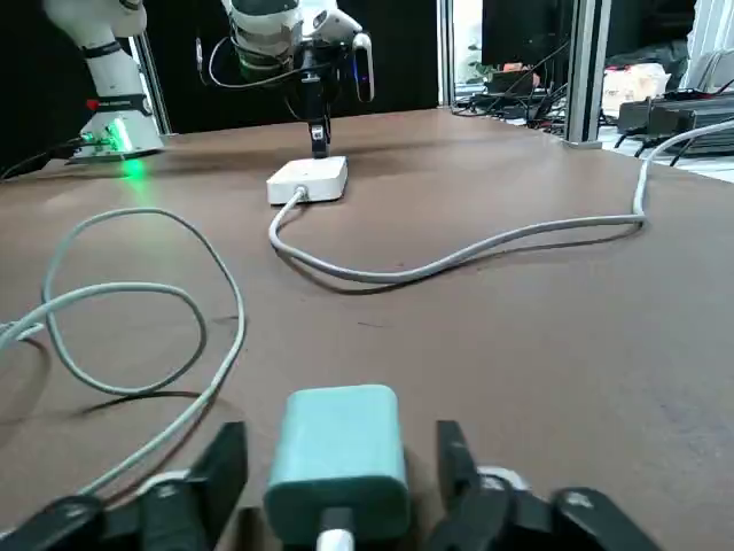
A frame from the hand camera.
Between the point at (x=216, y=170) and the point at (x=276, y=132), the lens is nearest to the point at (x=216, y=170).
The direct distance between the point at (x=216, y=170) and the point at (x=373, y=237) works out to 55.3 centimetres.
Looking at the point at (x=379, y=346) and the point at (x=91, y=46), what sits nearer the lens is the point at (x=379, y=346).
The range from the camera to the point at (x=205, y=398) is 20.1 centimetres.
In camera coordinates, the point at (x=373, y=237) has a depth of 39.5 centimetres.
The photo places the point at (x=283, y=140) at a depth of 118.9 centimetres.
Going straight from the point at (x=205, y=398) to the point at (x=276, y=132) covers 133.0 centimetres.
